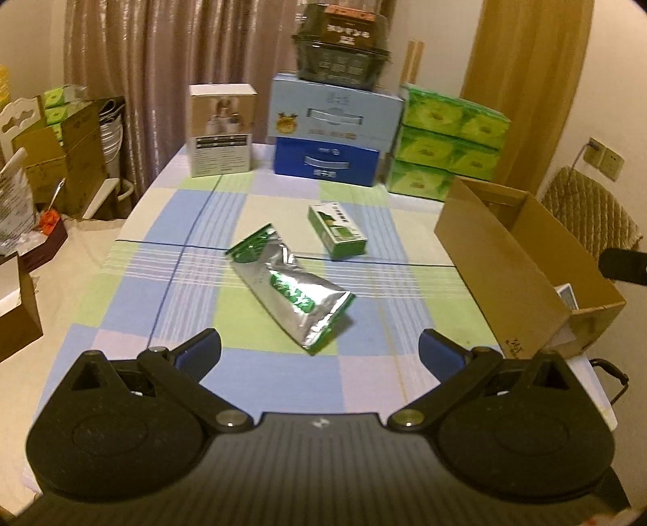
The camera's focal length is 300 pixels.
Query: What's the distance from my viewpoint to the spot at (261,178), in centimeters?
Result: 63.6 centimeters from the camera.
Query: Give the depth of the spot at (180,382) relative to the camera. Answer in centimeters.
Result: The camera is 7.2 centimeters from the spot at (180,382).
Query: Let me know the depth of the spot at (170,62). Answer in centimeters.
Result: Looks like 119.0 centimeters.
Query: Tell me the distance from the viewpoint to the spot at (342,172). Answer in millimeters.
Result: About 661 millimeters from the camera.
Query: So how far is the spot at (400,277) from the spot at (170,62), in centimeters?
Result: It's about 157.0 centimeters.
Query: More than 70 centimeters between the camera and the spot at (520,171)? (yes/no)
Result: yes
